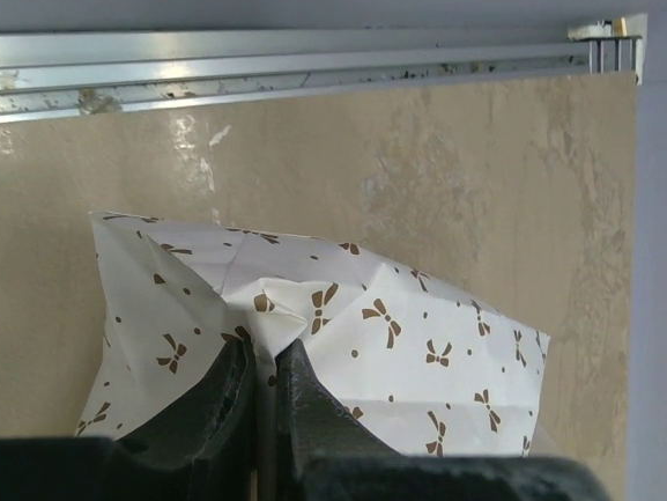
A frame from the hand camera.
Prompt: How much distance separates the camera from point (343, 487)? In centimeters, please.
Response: 3.2 centimeters

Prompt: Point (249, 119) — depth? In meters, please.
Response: 0.260 meters

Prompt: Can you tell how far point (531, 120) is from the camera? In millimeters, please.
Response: 394 millimeters

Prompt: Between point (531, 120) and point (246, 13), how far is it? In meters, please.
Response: 0.233 meters

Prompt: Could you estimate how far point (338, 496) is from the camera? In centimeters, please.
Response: 3.2 centimeters

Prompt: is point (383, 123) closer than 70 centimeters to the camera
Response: yes

